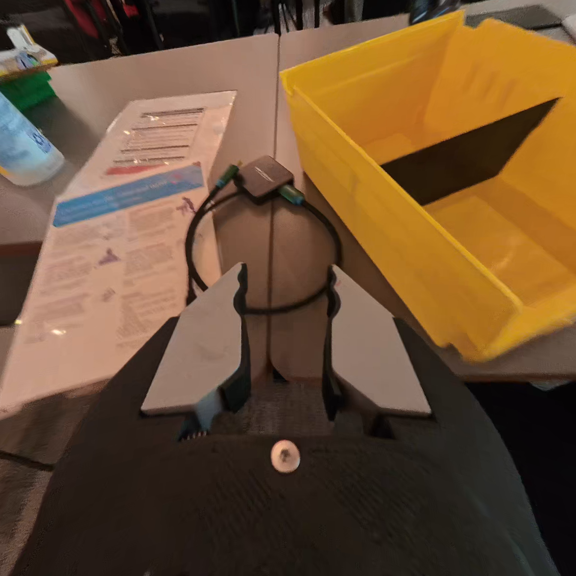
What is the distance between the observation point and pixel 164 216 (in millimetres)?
305

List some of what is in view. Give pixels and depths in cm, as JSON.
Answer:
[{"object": "switch", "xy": [267, 180], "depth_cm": 29.5}, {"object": "yellow bin", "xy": [405, 249], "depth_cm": 17.0}, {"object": "printed sheets", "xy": [103, 249], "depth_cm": 29.0}]

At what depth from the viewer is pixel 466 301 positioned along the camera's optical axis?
0.445ft

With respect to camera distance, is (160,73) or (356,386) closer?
(356,386)

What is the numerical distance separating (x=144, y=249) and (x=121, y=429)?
270 millimetres

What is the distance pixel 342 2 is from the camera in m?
1.515

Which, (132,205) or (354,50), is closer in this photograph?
(354,50)

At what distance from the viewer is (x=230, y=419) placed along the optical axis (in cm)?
6.0

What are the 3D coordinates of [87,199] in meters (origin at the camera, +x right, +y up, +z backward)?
(-0.281, 0.125, -0.338)

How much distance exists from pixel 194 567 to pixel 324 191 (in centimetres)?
28.9

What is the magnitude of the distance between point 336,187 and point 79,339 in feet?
0.962

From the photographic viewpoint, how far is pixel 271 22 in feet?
7.301

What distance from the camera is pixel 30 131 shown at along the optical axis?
34.3 centimetres

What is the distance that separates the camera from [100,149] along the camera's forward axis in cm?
39.9

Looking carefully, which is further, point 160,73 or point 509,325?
point 160,73

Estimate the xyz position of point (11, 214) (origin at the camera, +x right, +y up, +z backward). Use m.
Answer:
(-0.394, 0.105, -0.344)

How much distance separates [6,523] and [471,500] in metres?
1.444

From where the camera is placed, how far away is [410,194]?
23.7 cm
